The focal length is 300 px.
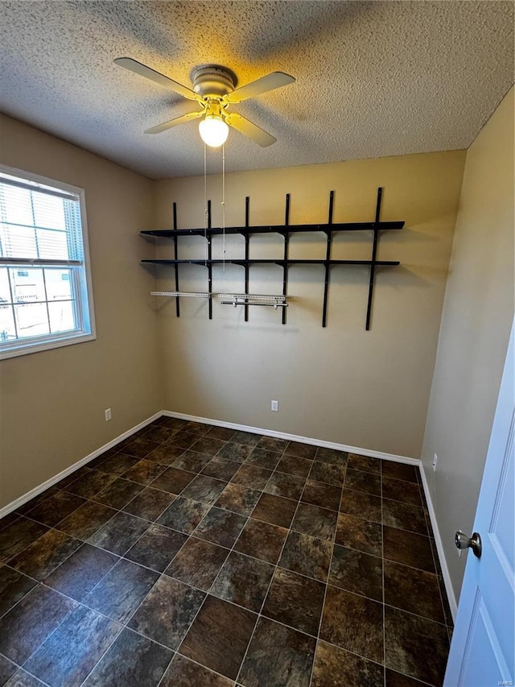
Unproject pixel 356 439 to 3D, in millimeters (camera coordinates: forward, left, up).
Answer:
(3018, -994, -965)

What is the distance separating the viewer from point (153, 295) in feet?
11.3

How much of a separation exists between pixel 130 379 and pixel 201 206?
199 centimetres

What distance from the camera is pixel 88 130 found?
2160 millimetres

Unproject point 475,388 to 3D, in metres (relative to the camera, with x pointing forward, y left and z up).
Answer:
(1.62, -1.18, -0.24)

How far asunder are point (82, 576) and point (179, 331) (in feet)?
7.58

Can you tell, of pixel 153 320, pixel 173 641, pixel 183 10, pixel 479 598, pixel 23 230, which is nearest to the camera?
pixel 479 598

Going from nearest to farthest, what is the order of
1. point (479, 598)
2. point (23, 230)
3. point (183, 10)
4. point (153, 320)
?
point (479, 598)
point (183, 10)
point (23, 230)
point (153, 320)

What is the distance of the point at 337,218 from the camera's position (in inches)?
107

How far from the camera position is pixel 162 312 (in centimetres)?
352

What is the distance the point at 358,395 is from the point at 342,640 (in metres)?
1.84

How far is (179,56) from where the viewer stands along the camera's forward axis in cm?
142

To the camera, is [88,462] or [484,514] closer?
[484,514]

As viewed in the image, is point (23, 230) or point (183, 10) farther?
point (23, 230)

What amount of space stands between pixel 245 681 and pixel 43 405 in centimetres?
219

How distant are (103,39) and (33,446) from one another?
8.48ft

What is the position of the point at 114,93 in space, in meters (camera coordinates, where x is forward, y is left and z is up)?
(1.70, 0.81, 1.42)

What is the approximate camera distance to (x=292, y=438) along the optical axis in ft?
10.6

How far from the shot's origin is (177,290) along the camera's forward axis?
11.1 ft

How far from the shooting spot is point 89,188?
259 cm

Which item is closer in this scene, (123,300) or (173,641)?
(173,641)

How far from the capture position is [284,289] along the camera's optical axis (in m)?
2.96

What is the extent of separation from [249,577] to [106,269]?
2.71 metres
